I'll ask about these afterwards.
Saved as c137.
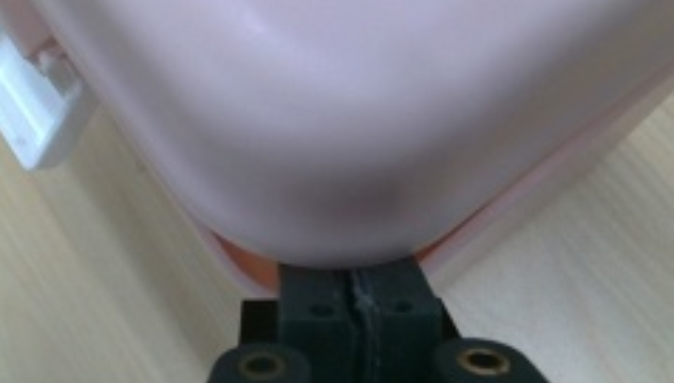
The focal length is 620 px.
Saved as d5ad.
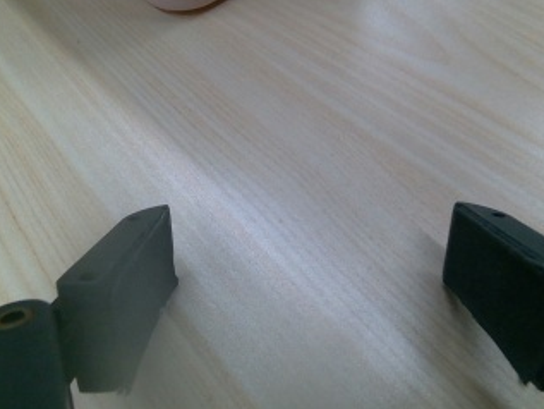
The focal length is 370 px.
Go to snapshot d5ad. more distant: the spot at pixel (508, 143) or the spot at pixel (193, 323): the spot at pixel (508, 143)
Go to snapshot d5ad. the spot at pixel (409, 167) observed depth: 121 mm
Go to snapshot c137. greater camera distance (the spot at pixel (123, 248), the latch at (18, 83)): the spot at pixel (123, 248)
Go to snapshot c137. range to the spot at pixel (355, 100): 73 mm
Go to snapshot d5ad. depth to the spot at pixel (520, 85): 137 mm
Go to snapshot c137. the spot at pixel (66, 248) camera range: 254 mm
